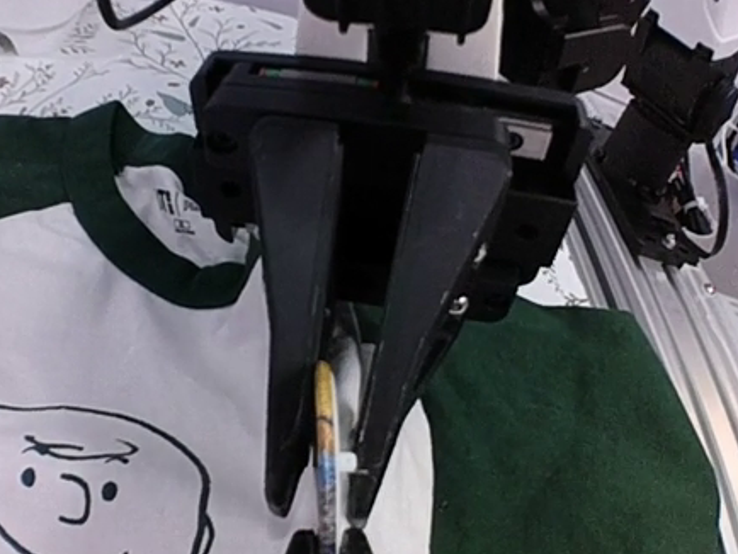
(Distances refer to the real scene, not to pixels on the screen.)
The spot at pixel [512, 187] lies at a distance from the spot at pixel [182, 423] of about 5 in.
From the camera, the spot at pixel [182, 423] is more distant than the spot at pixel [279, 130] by 3 in.
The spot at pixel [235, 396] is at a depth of 8 in.
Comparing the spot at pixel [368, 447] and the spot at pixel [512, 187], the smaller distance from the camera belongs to the spot at pixel [368, 447].
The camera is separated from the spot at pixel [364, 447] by 4 in.
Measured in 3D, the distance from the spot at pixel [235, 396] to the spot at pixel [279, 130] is 5 in.
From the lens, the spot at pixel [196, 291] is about 9 in away.
